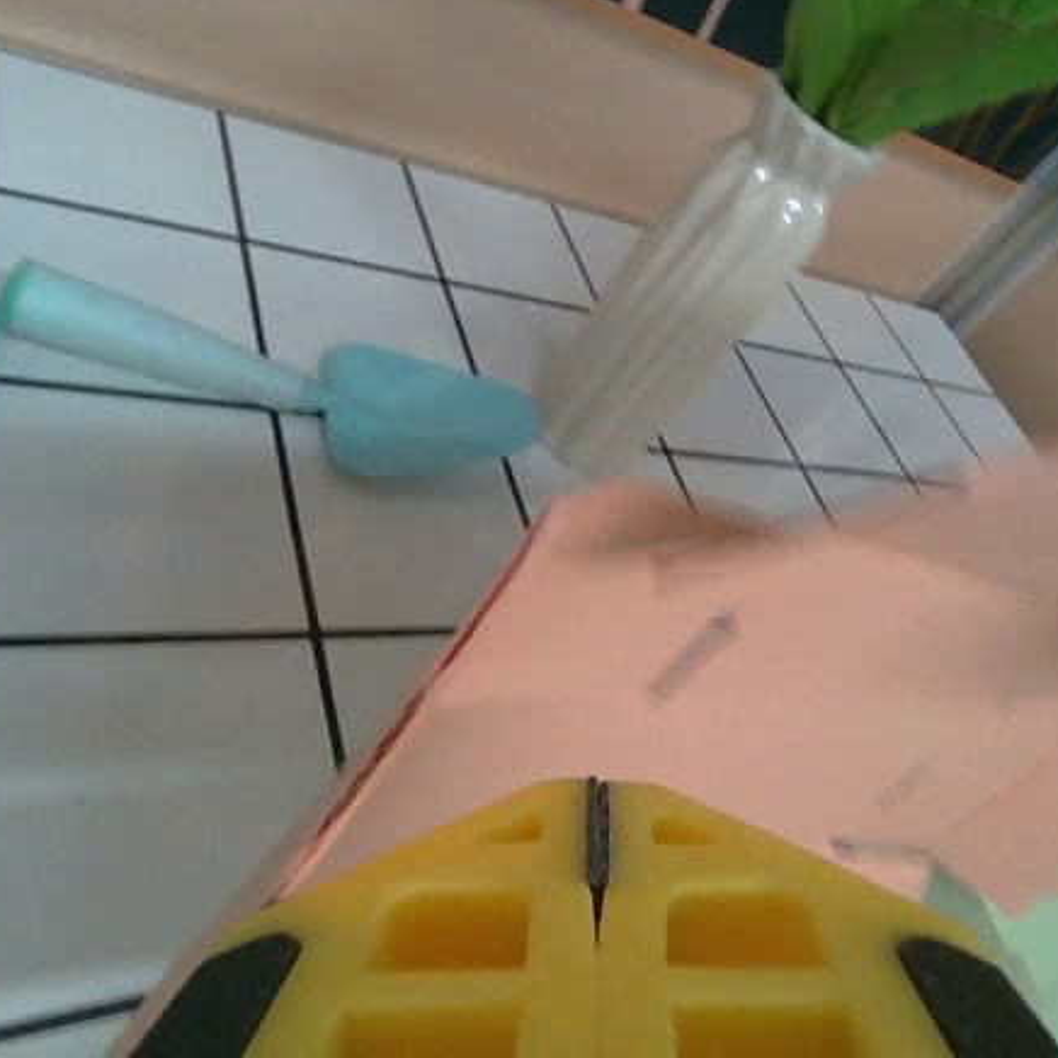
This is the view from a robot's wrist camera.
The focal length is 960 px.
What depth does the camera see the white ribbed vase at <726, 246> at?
35.7cm.

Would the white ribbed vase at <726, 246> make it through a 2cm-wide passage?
No.

